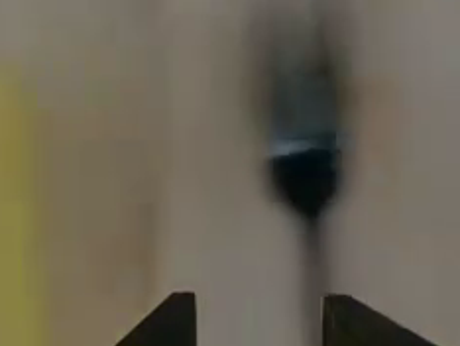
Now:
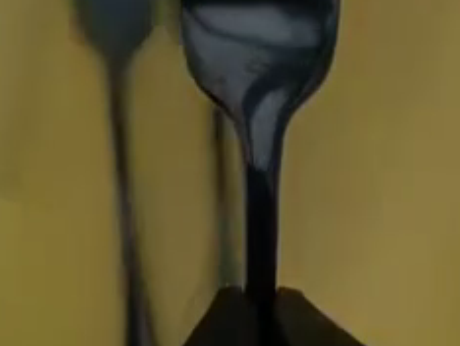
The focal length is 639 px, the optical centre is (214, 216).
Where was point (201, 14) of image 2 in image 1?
moved
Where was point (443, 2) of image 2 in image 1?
out of view
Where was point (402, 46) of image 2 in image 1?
out of view
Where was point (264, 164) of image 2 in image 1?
moved
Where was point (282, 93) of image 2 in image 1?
moved
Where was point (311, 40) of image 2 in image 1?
moved
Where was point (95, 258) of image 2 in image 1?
out of view
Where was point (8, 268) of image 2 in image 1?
out of view
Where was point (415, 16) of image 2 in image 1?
out of view
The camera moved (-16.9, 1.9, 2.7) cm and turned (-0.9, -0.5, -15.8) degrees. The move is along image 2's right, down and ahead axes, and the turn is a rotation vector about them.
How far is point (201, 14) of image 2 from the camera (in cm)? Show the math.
Same point in image 1: it moved, so can't triangulate
Depth by eye ≈ 10.3 cm
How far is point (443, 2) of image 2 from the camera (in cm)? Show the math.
Same point in image 1: out of view, so can't triangulate
Depth by eye ≈ 18.2 cm
